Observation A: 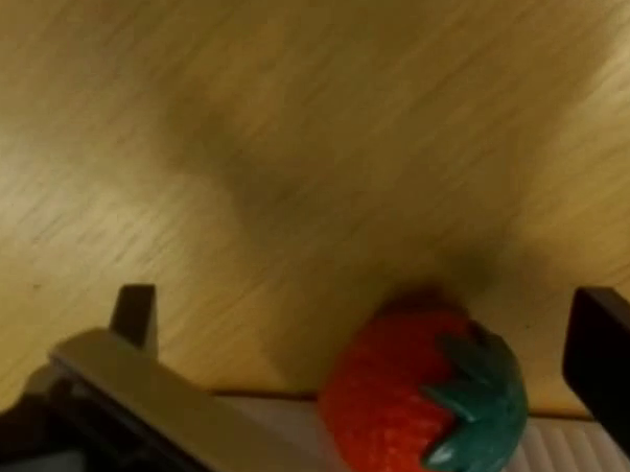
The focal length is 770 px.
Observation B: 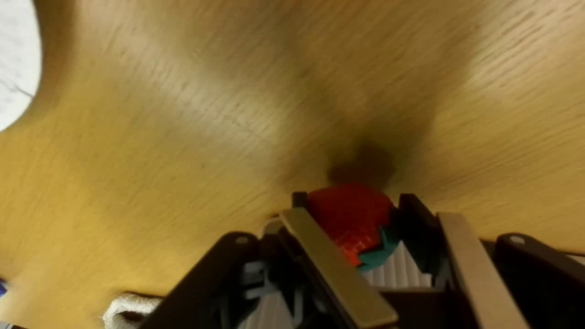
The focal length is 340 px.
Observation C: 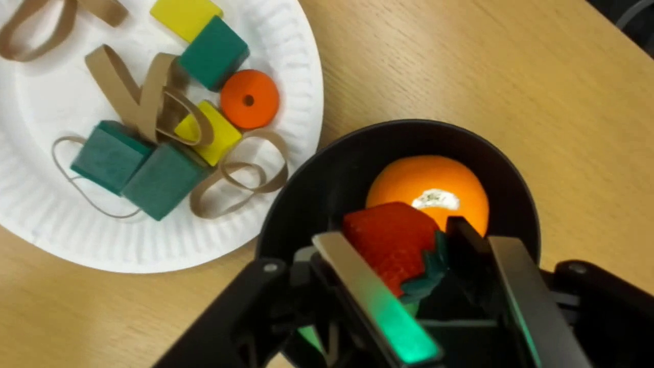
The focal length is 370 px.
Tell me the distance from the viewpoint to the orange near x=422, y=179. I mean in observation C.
Approximately 21.4 cm.
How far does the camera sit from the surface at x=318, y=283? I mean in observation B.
About 9.0 cm from the camera.
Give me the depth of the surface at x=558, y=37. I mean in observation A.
Roughly 15.2 cm from the viewpoint.
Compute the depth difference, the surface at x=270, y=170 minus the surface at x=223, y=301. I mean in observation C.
Just about 16.0 cm.
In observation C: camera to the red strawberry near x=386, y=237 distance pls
Roughly 14.2 cm from the viewpoint.
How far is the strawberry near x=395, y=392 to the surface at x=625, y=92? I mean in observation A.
Roughly 7.7 cm in a straight line.
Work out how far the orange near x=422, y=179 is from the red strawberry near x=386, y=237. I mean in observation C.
I'd say 8.3 cm.
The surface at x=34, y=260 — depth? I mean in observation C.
That's 25.0 cm.
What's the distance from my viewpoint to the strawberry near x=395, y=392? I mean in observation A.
It's 17.1 cm away.
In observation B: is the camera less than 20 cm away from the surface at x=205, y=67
Yes.
